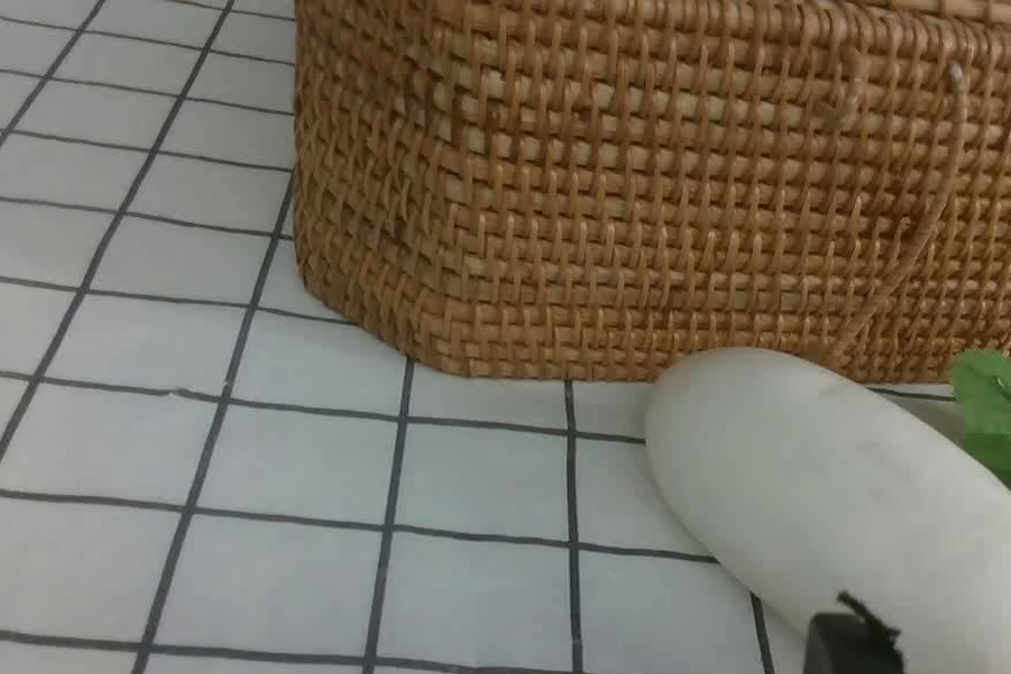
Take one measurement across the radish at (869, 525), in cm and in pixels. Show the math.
Actual span ≈ 6.3 cm
Endpoints: (800, 629), (934, 430)
Span in the image = √((934 − 800)² + (629 − 430)²) = 240 px
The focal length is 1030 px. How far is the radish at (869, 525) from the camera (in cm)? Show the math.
Depth = focal length × actual span / span in the image = 1030 × 6.3 / 240 = 27.0 cm
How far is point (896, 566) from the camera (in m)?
0.244
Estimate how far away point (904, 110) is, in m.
0.274
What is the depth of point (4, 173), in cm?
34.6
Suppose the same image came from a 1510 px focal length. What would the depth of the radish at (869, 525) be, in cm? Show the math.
Depth = focal length × actual span / span in the image = 1510 × 6.3 / 240 = 39.6 cm
